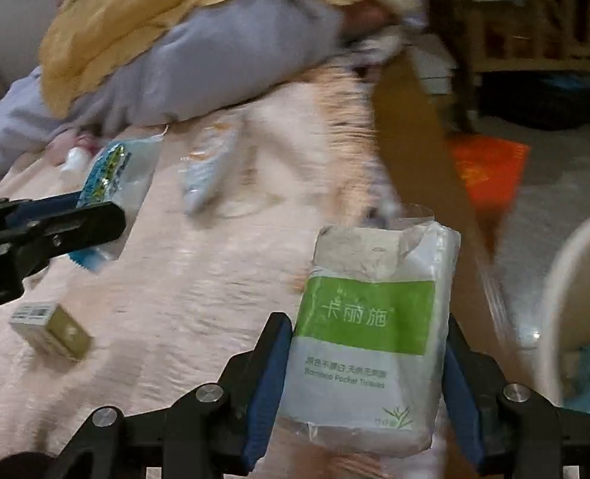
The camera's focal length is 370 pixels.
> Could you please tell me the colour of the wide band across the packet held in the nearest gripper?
The wide band across the packet is green.
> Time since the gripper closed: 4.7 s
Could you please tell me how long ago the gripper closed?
The gripper closed 4.7 s ago.
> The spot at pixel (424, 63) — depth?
The depth is 96.4 cm.
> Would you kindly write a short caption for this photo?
A black robotic gripper holds a tissue packet beside a bed, while another gripper holds a small packet at the left.
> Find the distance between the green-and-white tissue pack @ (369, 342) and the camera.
10.2 cm from the camera.
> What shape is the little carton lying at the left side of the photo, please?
A rectangular box
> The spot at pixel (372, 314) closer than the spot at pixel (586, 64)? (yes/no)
yes
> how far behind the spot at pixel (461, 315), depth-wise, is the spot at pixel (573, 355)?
About 12.1 cm.
